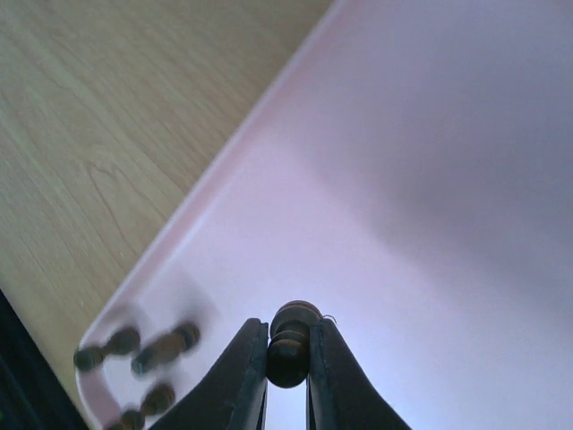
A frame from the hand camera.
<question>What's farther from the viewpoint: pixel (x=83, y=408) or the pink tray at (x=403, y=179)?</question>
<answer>Pixel (x=83, y=408), I'd say.</answer>
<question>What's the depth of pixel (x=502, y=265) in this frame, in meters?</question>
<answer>Pixel (x=502, y=265) sits about 0.138 meters away.</answer>
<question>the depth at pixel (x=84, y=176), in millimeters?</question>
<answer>Pixel (x=84, y=176) sits about 215 millimeters away.</answer>
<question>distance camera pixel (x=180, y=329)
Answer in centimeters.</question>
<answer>Depth: 18.3 centimeters.</answer>
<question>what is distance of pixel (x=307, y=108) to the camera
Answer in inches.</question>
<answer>That's 6.5 inches.</answer>
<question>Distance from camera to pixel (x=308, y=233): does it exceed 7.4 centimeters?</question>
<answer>yes</answer>
